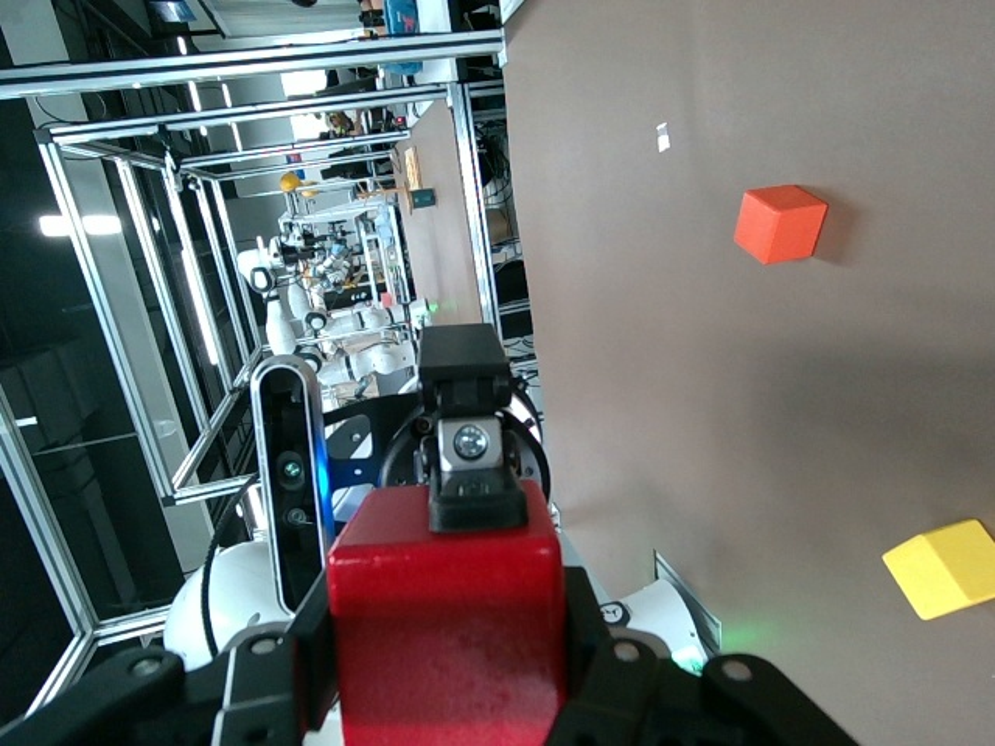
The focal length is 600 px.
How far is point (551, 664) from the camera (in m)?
0.126
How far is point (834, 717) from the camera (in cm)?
62.9
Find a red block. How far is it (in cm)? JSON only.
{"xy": [451, 622], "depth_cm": 12.6}
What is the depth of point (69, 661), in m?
1.355
